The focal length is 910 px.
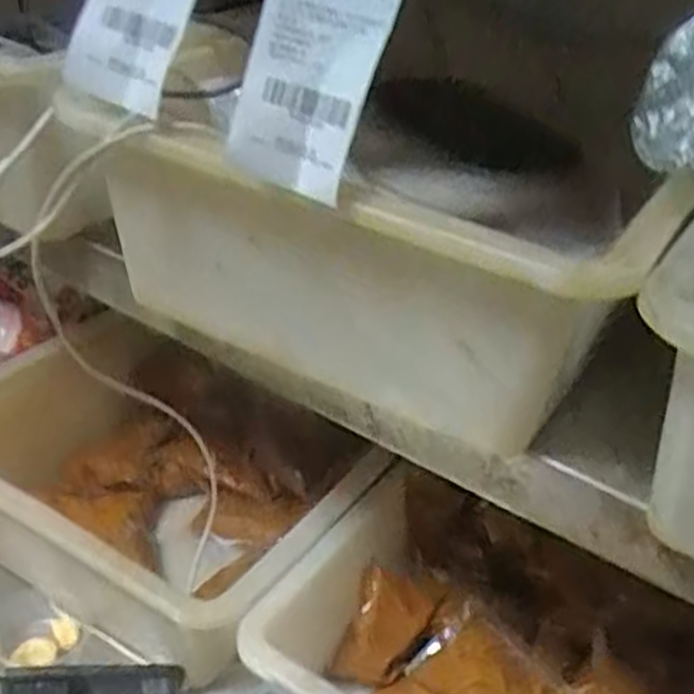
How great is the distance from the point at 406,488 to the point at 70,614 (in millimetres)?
271

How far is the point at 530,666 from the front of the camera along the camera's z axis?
614 millimetres

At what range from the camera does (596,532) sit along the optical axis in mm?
412

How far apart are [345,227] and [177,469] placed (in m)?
0.445

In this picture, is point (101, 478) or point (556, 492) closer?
point (556, 492)

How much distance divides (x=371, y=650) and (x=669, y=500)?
332mm

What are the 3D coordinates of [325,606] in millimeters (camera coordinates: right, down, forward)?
(-15, 175, 615)

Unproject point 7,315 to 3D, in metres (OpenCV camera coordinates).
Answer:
(-0.308, -0.028, 0.821)

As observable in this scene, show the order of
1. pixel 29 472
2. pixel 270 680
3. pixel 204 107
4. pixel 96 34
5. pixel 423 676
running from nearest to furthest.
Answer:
pixel 96 34 < pixel 204 107 < pixel 270 680 < pixel 423 676 < pixel 29 472

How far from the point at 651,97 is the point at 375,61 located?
9.7 centimetres

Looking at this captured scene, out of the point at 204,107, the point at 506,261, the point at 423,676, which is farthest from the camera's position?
the point at 423,676

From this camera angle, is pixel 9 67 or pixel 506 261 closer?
pixel 506 261

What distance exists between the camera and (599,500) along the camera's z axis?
0.407 m

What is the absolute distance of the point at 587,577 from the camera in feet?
2.187

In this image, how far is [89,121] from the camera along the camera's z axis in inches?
16.14

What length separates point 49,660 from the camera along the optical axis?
613mm

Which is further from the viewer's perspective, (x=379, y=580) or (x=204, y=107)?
(x=379, y=580)

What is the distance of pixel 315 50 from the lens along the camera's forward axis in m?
0.347

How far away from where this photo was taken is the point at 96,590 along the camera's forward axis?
659 mm

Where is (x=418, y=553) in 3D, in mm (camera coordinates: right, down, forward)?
(55, 162, 715)

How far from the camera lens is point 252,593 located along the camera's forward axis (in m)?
0.574

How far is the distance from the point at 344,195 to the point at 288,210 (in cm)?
3.6

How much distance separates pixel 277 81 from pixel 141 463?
1.568ft
